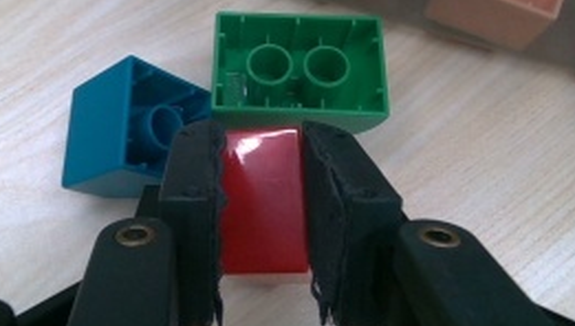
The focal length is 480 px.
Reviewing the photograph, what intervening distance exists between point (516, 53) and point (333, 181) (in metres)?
0.109

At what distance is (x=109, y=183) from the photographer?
0.126 m

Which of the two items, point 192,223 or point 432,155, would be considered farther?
point 432,155

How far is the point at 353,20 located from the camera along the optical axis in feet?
0.463

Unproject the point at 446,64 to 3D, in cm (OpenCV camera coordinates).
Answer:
(5.2, -3.3, 16.8)

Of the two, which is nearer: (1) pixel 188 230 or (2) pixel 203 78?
(1) pixel 188 230

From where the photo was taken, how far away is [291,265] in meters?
0.099

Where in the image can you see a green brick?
[300,78]

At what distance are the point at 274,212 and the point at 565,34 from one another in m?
0.113

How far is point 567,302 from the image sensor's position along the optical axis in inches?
5.80

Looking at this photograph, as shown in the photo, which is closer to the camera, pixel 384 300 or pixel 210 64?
pixel 384 300

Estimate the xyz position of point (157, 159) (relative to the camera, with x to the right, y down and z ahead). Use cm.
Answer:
(-3.6, -0.1, 12.8)

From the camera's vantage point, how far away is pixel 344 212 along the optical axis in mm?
81

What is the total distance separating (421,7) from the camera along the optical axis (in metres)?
0.161

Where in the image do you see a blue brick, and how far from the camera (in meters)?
[122, 131], 0.116 meters

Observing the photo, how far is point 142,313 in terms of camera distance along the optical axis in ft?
0.184

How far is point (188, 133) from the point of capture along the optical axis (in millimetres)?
102

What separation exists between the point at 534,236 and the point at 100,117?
5.12 inches

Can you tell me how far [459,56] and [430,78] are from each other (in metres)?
0.013
